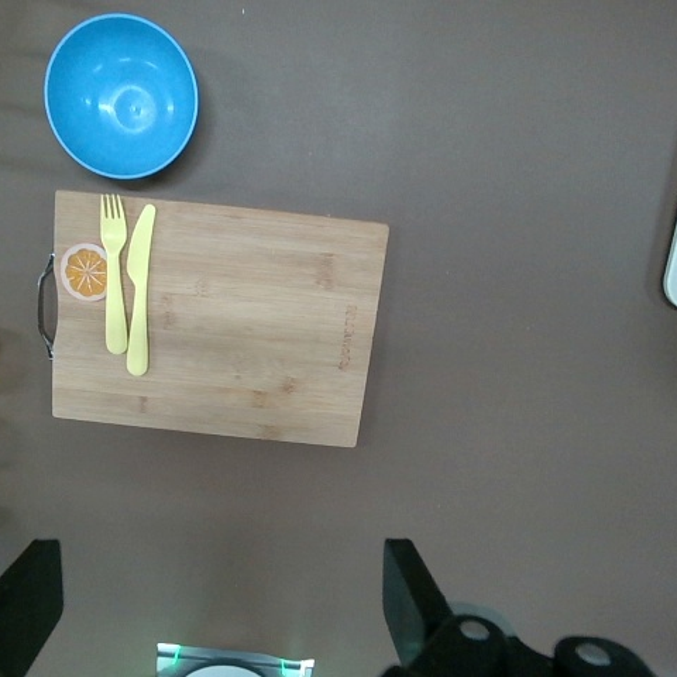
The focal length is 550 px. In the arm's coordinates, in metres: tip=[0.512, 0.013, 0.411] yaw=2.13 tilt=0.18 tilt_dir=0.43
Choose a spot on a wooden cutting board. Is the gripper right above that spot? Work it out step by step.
Wooden cutting board: at (264, 296)
Where the gripper would land: (257, 300)
Error right in the picture ≈ 0.007 m
Error up in the picture ≈ 0.004 m
Picture right, in the arm's axes = (cos(yaw), sin(yaw)) = (cos(2.13), sin(2.13)) = (-0.531, 0.848)
Picture up, in the arm's axes = (-sin(yaw), cos(yaw)) = (-0.848, -0.531)
Move = error right × picture right + error up × picture up = 0.007 × (-0.531, 0.848) + 0.004 × (-0.848, -0.531) = (-0.007, 0.004) m
Target = tip + move = (0.512, 0.013) + (-0.007, 0.004) = (0.505, 0.017) m
Distance to move = √((-0.007)² + 0.004²) = 0.008 m
Lined up (within 0.02 m)? 0.008 < 0.02, so yes
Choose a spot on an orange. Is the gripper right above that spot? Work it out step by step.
Orange: at (82, 267)
Where the gripper would land: (257, 300)
Error right in the picture ≈ -0.173 m
Error up in the picture ≈ 0.037 m
Picture right, in the arm's axes = (cos(yaw), sin(yaw)) = (cos(2.13), sin(2.13)) = (-0.531, 0.848)
Picture up, in the arm's axes = (-sin(yaw), cos(yaw)) = (-0.848, -0.531)
Move = error right × picture right + error up × picture up = -0.173 × (-0.531, 0.848) + 0.037 × (-0.848, -0.531) = (0.060, -0.166) m
Target = tip + move = (0.512, 0.013) + (0.060, -0.166) = (0.572, -0.153) m
Distance to move = √(0.060² + (-0.166)²) = 0.177 m
Lined up (within 0.02 m)? 0.177 ≥ 0.02, so no
